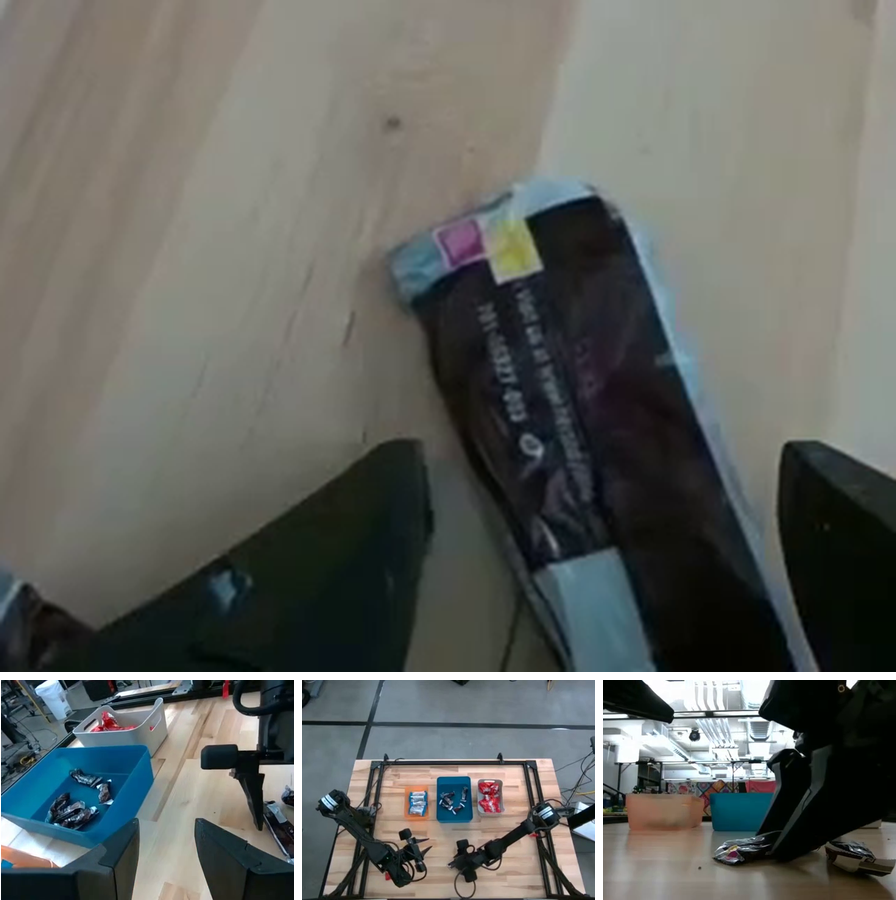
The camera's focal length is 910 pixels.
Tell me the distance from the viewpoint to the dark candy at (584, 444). Roughly 97 mm from the viewpoint.
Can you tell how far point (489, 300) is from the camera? Looks like 103 mm.
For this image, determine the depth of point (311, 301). Around 112 mm.
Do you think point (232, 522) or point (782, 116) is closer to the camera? That would be point (232, 522).
